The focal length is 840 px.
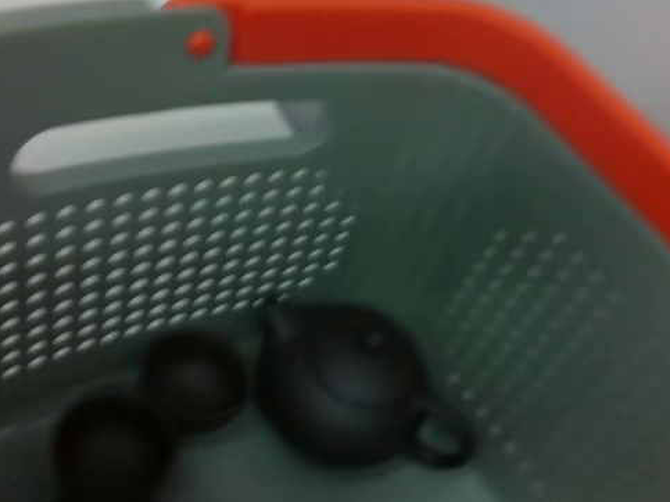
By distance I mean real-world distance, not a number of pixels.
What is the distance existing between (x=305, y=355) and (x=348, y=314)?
3.4 centimetres

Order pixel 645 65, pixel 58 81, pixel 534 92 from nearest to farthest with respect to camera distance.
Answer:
pixel 58 81 → pixel 534 92 → pixel 645 65

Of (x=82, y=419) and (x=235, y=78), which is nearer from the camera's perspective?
(x=235, y=78)

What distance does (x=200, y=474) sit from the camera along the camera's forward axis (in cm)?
36.4

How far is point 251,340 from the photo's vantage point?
1.340ft

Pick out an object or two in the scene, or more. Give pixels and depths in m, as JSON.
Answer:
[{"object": "dark teapot", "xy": [343, 388], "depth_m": 0.364}]

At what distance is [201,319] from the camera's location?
15.05 inches

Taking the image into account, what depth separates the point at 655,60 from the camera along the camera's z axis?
380mm

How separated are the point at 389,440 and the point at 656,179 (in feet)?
0.526

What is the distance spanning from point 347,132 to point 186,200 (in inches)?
2.68

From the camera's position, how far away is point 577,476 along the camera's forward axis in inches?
13.77

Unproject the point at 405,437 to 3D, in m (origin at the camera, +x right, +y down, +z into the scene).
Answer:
(0.032, 0.085, 0.378)

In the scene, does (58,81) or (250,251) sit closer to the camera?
(58,81)

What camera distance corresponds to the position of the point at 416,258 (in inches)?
15.43

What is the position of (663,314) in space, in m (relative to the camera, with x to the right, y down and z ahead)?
(0.118, 0.023, 0.300)

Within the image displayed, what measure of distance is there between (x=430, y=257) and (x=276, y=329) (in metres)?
0.078

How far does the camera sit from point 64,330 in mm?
337

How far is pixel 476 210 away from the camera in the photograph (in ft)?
1.167
